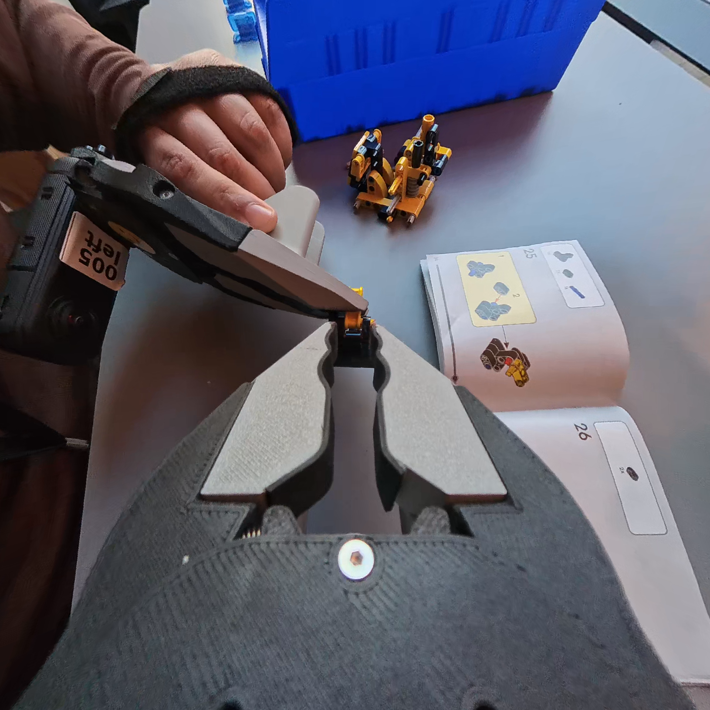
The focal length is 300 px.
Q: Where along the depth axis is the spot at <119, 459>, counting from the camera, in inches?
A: 7.2
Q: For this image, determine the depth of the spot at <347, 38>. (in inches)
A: 9.0
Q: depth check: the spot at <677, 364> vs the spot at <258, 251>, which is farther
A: spot at <677, 364>
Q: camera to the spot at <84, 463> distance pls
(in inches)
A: 8.6
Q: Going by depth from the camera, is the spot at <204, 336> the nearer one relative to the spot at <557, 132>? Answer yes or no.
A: Yes
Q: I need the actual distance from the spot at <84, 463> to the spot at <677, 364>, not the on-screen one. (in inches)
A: 15.9
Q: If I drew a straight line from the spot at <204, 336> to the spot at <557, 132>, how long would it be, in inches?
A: 14.3
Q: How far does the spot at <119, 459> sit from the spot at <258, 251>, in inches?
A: 6.2
